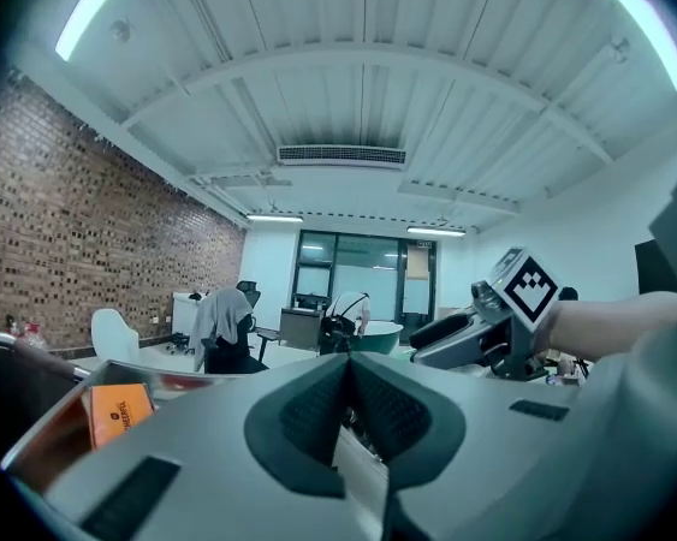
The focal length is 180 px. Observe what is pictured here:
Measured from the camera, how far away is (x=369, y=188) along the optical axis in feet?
11.086

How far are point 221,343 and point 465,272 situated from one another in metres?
6.770

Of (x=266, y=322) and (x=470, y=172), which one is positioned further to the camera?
(x=266, y=322)

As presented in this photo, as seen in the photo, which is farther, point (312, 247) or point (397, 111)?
point (312, 247)

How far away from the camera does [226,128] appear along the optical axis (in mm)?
2388

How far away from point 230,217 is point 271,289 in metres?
2.819

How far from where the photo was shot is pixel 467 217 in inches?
182.80

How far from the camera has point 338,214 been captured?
6.084 metres

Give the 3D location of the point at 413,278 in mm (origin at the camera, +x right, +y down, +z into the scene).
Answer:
(2628, 293, 6093)

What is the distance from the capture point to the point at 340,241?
6548 mm

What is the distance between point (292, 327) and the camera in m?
4.902

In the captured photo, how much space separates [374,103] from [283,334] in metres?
5.571

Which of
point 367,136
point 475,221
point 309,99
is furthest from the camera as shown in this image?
point 475,221

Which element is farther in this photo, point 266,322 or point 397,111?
point 266,322

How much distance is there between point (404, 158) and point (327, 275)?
4.778m

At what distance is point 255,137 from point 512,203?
620.2 cm

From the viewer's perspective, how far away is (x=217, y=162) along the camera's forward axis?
10.914 feet

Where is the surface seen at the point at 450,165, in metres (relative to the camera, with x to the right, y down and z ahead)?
(2.199, -2.094, 2.887)

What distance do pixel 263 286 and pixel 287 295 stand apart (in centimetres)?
97.6

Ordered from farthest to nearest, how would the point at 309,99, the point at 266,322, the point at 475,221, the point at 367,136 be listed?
the point at 266,322 → the point at 475,221 → the point at 367,136 → the point at 309,99

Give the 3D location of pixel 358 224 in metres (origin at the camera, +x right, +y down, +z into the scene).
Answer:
(0.713, -1.640, 6.242)

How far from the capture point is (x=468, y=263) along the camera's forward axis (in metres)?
5.368

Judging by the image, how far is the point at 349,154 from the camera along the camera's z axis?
2529 mm
